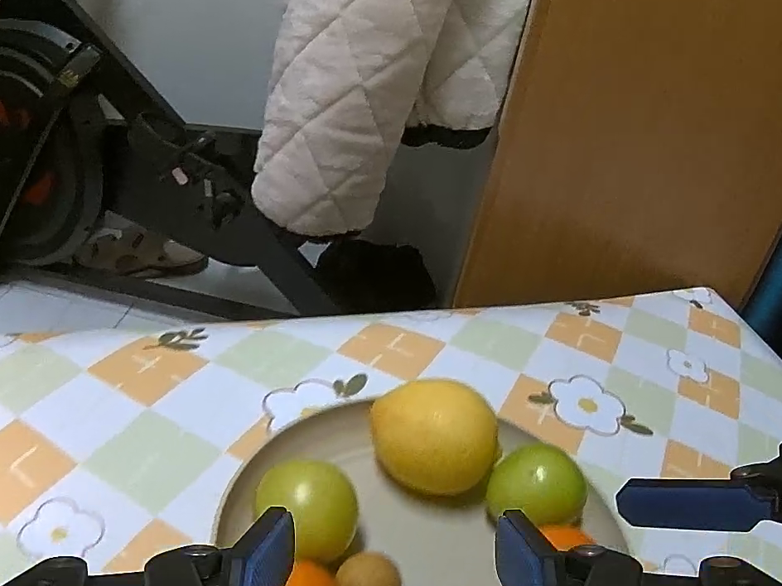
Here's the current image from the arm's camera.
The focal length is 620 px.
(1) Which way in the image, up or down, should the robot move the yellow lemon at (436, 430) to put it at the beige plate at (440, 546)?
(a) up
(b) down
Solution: b
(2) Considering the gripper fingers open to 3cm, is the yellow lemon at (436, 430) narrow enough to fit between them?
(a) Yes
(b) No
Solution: b
